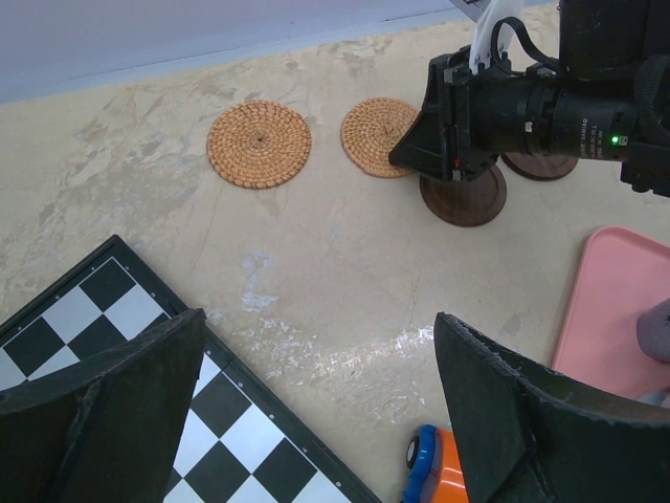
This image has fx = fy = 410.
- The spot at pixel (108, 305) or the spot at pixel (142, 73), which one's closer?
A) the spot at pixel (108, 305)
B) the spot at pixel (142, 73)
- A
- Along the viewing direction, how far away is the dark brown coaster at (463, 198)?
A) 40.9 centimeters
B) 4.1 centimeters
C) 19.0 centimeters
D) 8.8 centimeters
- A
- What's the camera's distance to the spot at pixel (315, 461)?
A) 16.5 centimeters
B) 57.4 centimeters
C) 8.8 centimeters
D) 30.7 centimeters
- D
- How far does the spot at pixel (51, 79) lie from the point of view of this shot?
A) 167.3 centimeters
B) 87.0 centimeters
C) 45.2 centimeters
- C
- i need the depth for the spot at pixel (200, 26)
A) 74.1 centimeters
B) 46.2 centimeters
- B
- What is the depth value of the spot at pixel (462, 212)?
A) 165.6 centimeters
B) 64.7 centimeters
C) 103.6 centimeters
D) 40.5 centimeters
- D
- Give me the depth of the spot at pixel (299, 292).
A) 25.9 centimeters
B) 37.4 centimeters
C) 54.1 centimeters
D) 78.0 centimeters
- B
